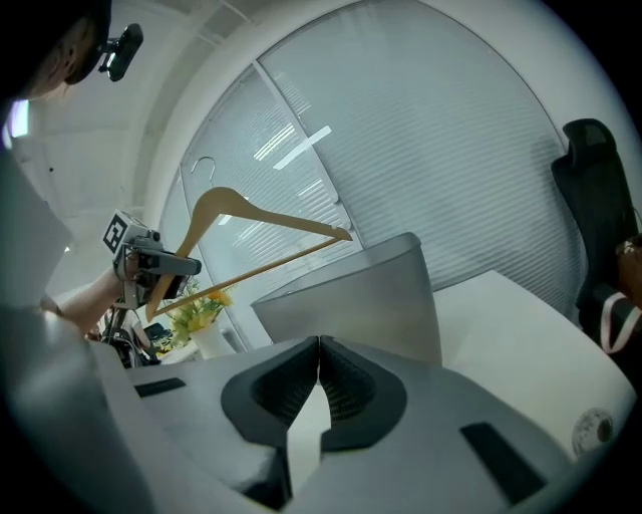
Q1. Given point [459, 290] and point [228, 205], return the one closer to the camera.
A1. I'd say point [228, 205].

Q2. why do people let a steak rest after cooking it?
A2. resting lets the juices settle back into the meat so it stays moist when cut.

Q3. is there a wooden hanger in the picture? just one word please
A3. yes

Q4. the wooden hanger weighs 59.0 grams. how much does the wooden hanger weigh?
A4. 59.0 grams

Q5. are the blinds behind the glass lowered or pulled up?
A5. the blinds are lowered, covering the glass.

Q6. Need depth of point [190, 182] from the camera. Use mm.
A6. Close to 958 millimetres.

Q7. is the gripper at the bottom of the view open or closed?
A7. the gripper looks closed, with its black fingertips touching.

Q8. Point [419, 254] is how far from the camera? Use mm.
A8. Somewhere near 152 millimetres.

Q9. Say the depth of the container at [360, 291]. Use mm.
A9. It's 177 millimetres away.

